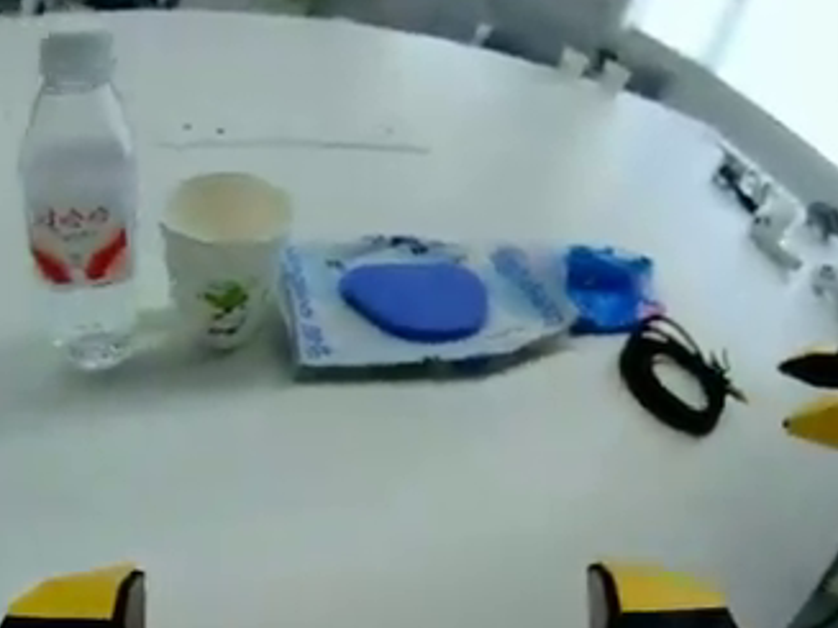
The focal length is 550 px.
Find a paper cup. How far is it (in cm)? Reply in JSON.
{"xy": [224, 257], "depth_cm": 25.1}
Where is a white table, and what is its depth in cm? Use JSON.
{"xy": [321, 480], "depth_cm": 26.2}
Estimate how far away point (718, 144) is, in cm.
132.5
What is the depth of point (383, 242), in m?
0.405
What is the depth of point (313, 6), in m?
3.760
